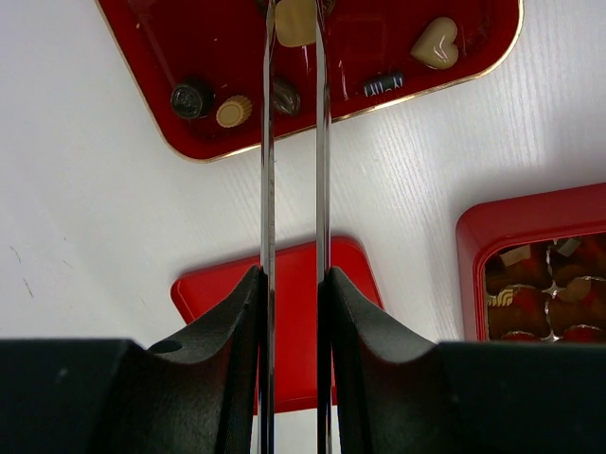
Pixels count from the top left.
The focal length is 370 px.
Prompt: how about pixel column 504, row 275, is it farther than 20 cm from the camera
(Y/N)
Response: Y.

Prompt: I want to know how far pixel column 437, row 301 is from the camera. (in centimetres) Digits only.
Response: 32.2

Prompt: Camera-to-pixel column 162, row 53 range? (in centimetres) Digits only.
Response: 25.7

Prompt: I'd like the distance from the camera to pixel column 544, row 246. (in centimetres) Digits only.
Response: 24.4

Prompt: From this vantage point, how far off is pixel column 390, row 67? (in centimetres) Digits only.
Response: 24.0

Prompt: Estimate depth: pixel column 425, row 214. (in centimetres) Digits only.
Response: 28.6

